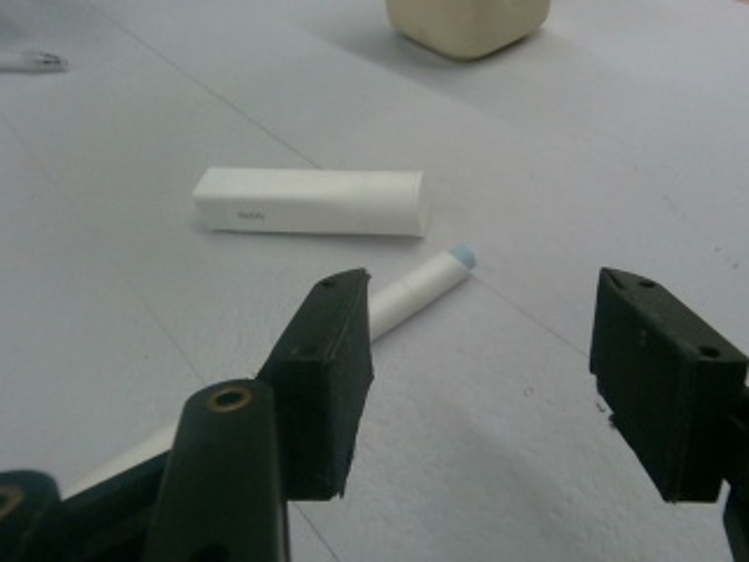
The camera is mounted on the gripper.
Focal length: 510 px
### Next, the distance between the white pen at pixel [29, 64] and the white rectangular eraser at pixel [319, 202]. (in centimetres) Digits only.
26.0

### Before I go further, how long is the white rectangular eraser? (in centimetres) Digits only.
8.8

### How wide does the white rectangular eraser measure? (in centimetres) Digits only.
2.4

